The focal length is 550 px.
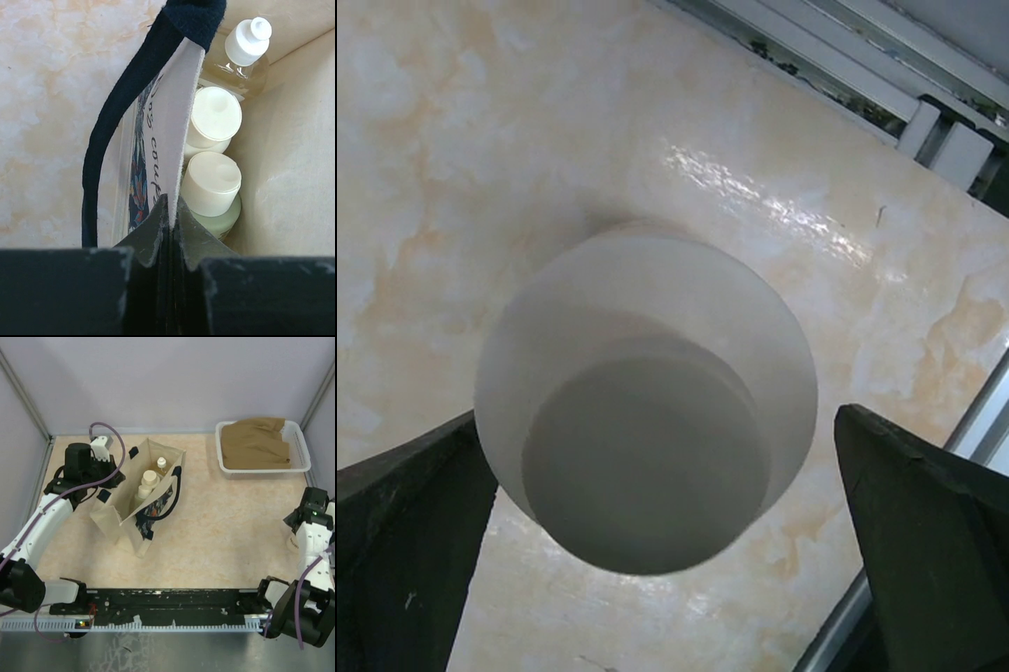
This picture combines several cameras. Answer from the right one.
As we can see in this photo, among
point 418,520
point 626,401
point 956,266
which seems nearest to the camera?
point 626,401

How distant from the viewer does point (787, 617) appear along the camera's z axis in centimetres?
27.2

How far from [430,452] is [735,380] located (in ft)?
0.21

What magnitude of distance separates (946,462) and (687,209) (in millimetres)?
153

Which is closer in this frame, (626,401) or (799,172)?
(626,401)

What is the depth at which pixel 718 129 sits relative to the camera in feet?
0.72

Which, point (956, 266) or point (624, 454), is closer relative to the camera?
point (624, 454)

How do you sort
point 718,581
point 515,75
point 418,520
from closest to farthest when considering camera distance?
point 418,520 < point 515,75 < point 718,581

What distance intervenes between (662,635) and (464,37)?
281 mm

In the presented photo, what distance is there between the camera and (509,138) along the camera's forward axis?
0.22 meters

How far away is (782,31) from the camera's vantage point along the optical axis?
22.7 centimetres

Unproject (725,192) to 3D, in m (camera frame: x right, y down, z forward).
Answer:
(0.022, -0.059, 0.224)

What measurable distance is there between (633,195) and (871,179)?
0.10 m

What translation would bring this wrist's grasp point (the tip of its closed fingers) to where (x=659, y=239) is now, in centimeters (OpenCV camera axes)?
(-0.3, -3.9, -4.8)

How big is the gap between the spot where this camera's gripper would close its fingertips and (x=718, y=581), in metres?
0.15

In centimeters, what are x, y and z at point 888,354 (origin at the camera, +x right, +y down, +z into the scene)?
(9.6, 0.8, 24.2)

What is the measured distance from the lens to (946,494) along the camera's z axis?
3.48 inches

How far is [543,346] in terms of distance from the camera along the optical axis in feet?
0.32

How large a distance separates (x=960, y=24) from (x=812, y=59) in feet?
0.23

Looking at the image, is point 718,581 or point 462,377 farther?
point 718,581

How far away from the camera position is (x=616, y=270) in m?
0.10

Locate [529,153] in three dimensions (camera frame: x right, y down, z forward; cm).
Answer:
(-5.7, -7.2, 21.8)

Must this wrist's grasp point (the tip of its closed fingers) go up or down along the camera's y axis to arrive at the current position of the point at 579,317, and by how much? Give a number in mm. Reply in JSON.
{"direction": "up", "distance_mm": 25}

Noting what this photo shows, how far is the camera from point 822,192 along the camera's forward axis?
0.23 meters

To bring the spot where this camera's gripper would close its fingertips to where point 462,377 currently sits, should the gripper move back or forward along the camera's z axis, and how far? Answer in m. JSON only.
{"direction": "forward", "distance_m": 0.089}

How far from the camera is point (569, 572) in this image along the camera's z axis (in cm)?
26.1

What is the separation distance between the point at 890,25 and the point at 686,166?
0.12m
